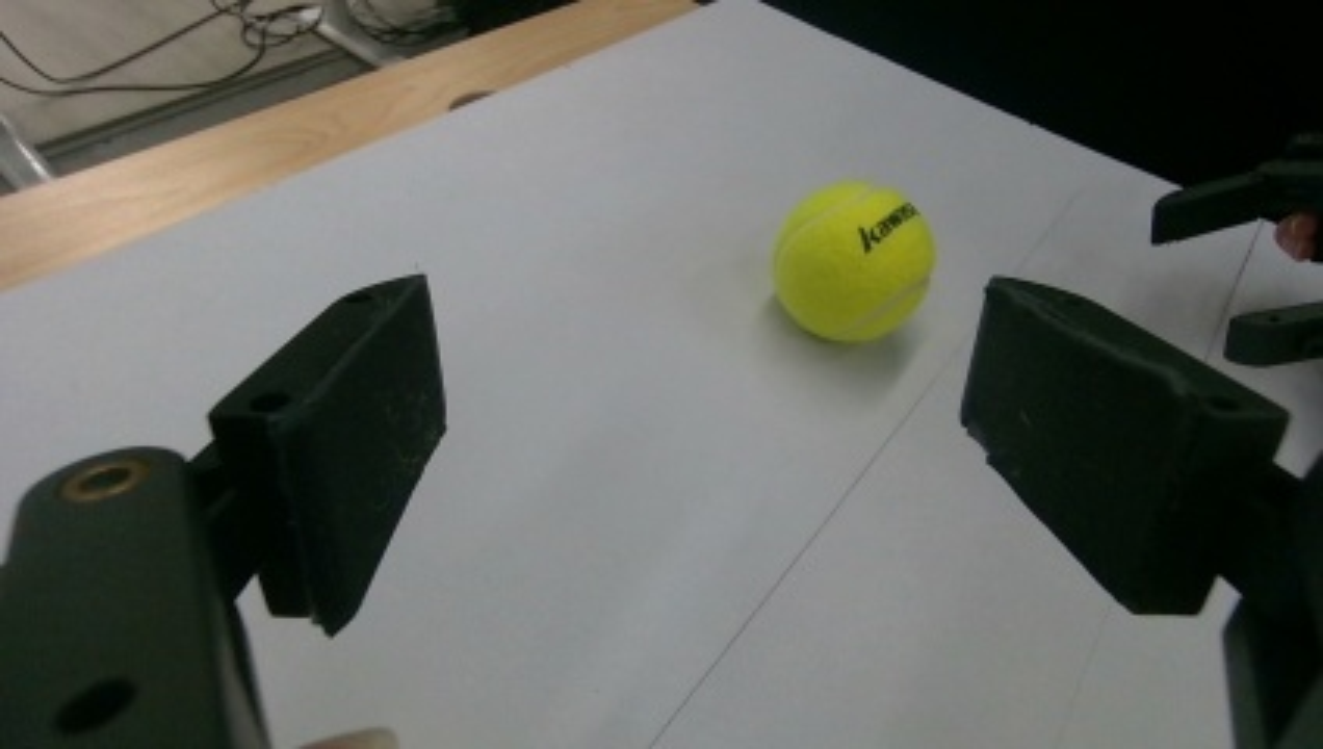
the tennis ball z distance from camera: 25.6 centimeters
the tennis ball width, estimated: 6.2 centimeters
